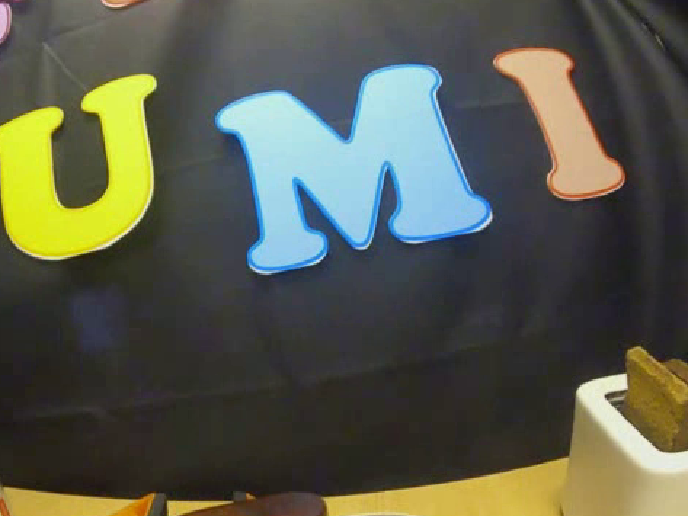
- What is the depth value of the surface at [102, 48]?
- 25.1in.
- what depth is the surface at [124, 117] at
- 24.6in.
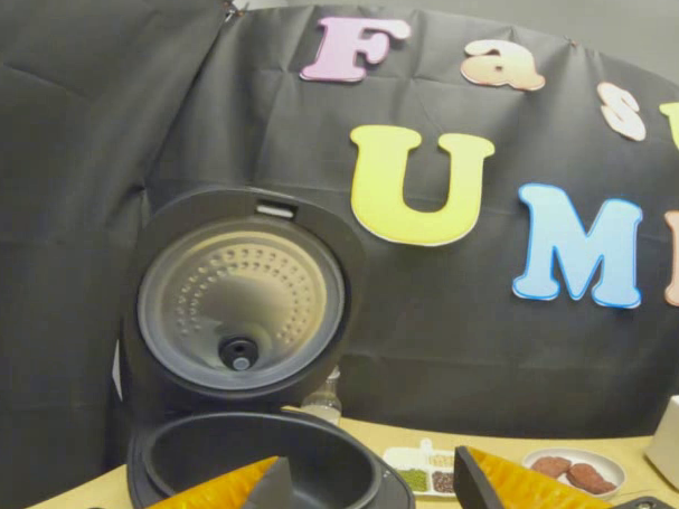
- What is the depth value of the surface at [197, 383]?
- 13.8in.
- what depth is the surface at [119, 73] at
- 27.2in.
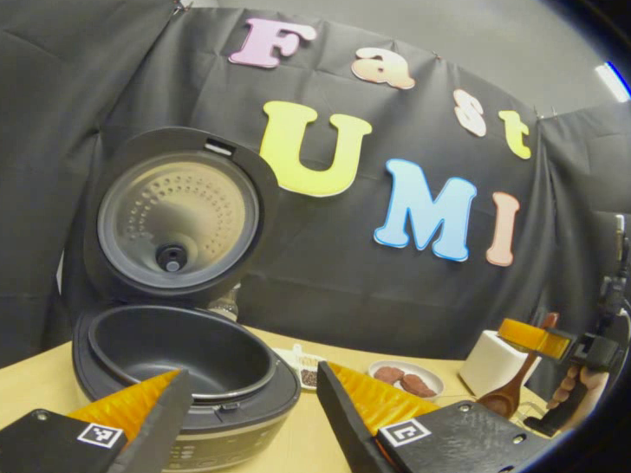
- What is the depth value of the rice cooker at [206, 340]?
- 14.5in.
- what depth is the surface at [339, 251] at
- 33.5in.
